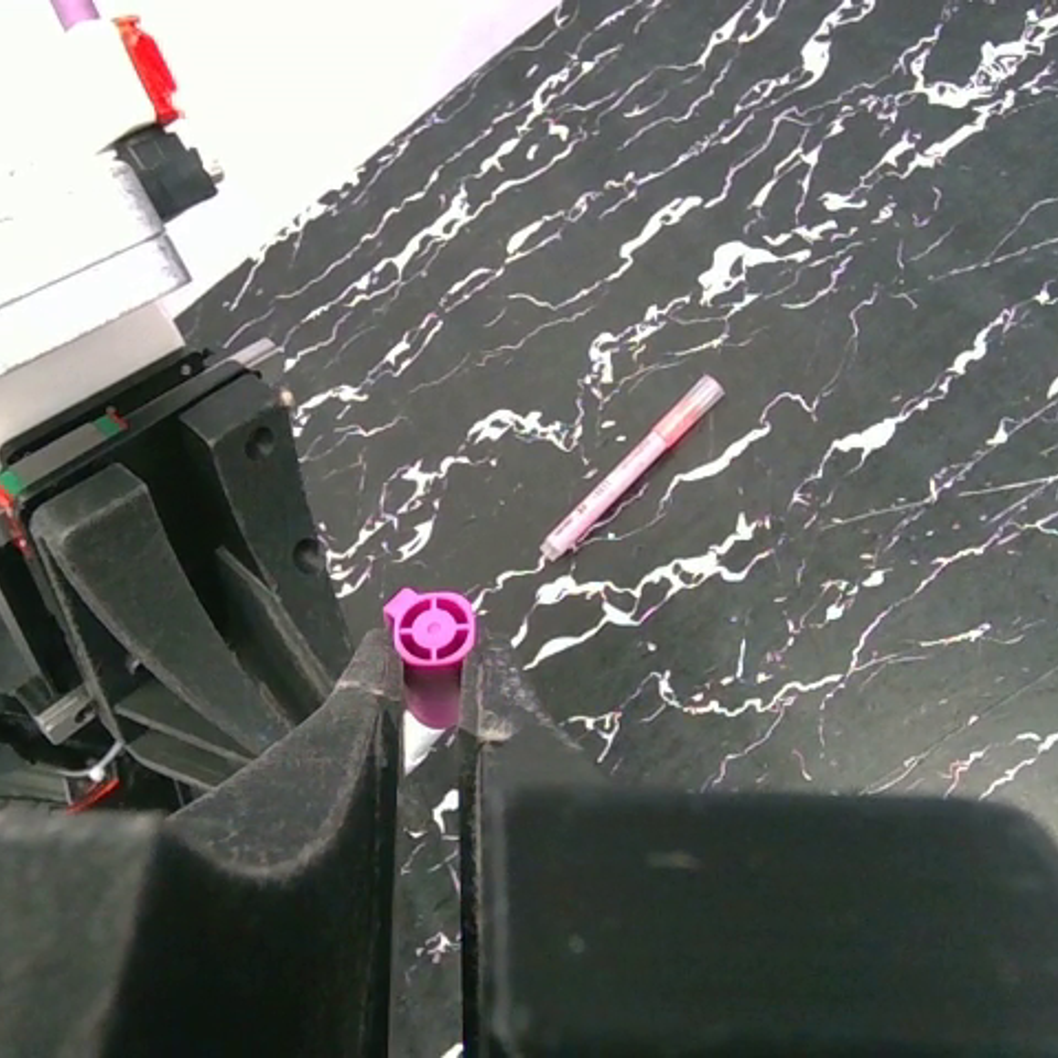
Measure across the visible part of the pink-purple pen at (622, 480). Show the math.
Physical size ≈ 12.3 cm
Opposite edges: (544, 561), (717, 382)
Apparent size = √((717 − 544)² + (561 − 382)²) = 249 px
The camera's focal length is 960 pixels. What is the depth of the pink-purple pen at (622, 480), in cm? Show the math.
Distance from the camera = focal length × physical size / apparent size = 960 × 12.3 / 249 = 47.4 cm
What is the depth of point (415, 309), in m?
0.582
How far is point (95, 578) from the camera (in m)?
0.193
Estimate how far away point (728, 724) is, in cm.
41.6
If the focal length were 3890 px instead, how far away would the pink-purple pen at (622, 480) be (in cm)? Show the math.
Distance from the camera = focal length × physical size / apparent size = 3890 × 12.3 / 249 = 192.2 cm
